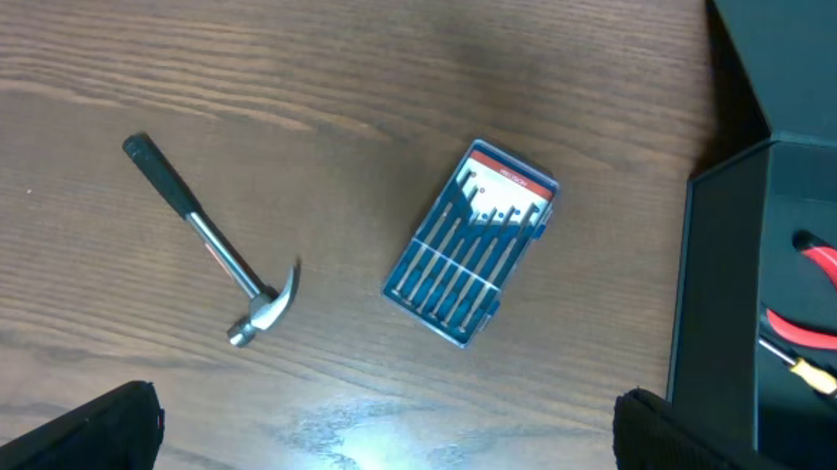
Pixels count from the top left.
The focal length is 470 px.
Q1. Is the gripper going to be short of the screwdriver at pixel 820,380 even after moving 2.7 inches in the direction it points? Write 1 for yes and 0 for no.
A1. 1

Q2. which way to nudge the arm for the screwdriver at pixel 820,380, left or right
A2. Right

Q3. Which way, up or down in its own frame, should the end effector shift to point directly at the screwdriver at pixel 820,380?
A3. Down

